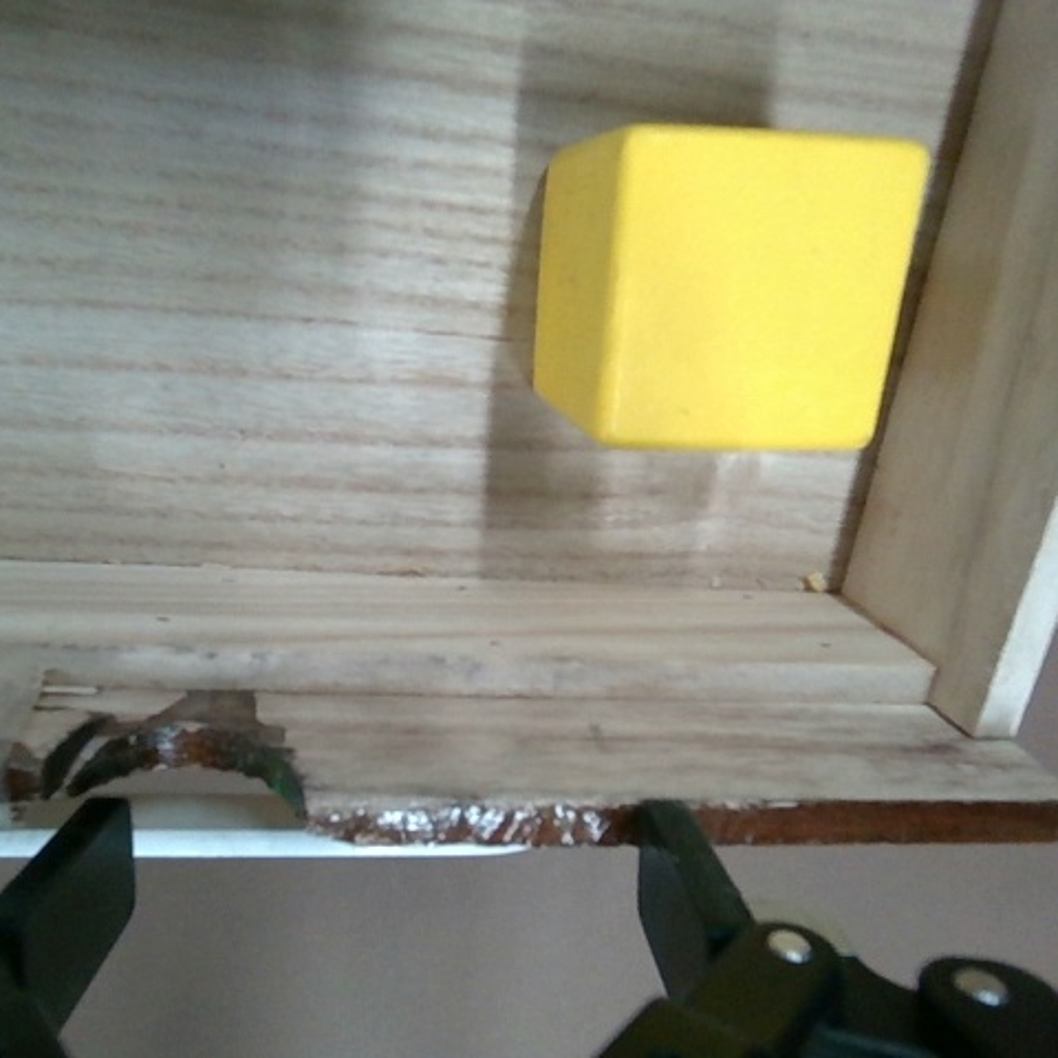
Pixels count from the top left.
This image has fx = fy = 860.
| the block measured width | 6 cm |
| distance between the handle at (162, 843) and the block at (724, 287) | 13 cm |
